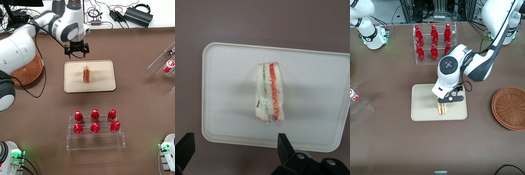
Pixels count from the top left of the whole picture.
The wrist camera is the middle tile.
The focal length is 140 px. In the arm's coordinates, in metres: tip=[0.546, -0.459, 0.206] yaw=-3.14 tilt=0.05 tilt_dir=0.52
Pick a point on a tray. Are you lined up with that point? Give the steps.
Tray: pixel (228, 72)
Going straight down, the gripper lands at: (245, 94)
Error right in the image ≈ -0.042 m
Error up in the image ≈ 0.056 m
Image right, in the arm's axes = (cos(yaw), sin(yaw)) = (cos(-3.14), sin(-3.14)) = (-1.000, -0.002)
Image up, in the arm's axes = (-sin(yaw), cos(yaw)) = (0.002, -1.000)
Move = error right × image right + error up × image up = -0.042 × (-1.000, -0.002) + 0.056 × (0.002, -1.000) = (0.042, -0.056) m
New position = tip + move = (0.546, -0.459) + (0.042, -0.056) = (0.588, -0.515) m
Length of the move = √(0.042² + (-0.056)²) = 0.070 m
Lined up (within 0.02 m)? 0.070 ≥ 0.02, so no
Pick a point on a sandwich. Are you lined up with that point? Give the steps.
Sandwich: pixel (270, 93)
Going straight down, the gripper lands at: (245, 94)
Error right in the image ≈ 0.059 m
Error up in the image ≈ 0.013 m
Image right, in the arm's axes = (cos(yaw), sin(yaw)) = (cos(-3.14), sin(-3.14)) = (-1.000, -0.002)
Image up, in the arm's axes = (-sin(yaw), cos(yaw)) = (0.002, -1.000)
Move = error right × image right + error up × image up = 0.059 × (-1.000, -0.002) + 0.013 × (0.002, -1.000) = (-0.059, -0.013) m
New position = tip + move = (0.546, -0.459) + (-0.059, -0.013) = (0.487, -0.472) m
Length of the move = √((-0.059)² + (-0.013)²) = 0.060 m
Lined up (within 0.02 m)? 0.060 ≥ 0.02, so no
